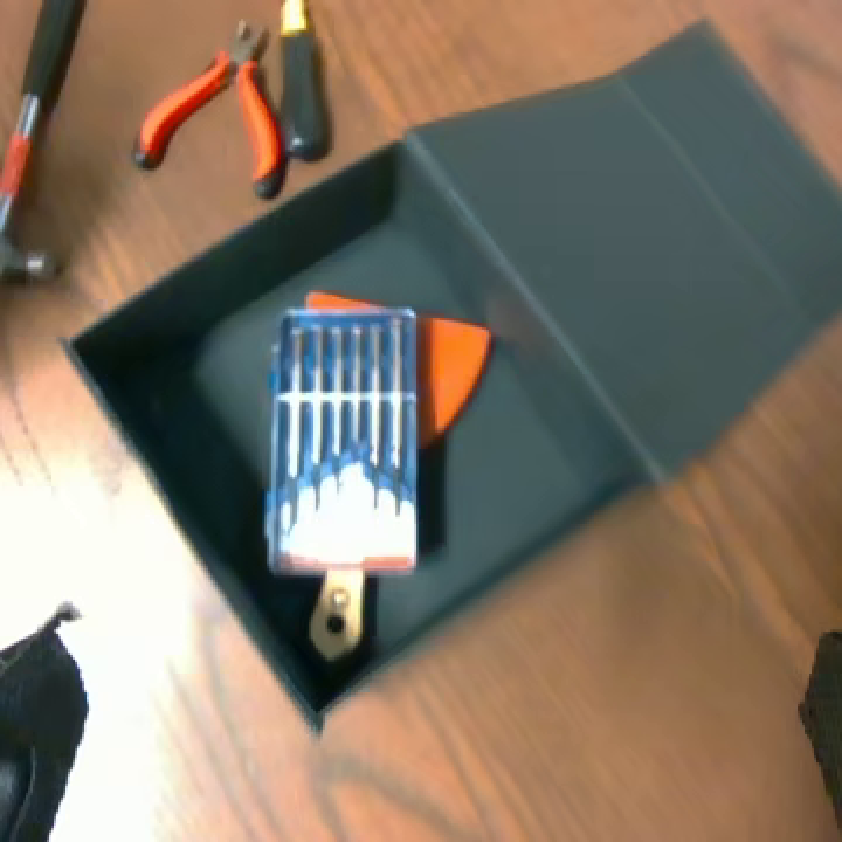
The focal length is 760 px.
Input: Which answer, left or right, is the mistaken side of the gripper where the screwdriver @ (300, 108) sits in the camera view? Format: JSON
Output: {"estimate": "right"}
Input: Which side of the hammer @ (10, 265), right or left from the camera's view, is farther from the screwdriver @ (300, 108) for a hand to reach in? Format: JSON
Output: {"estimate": "left"}
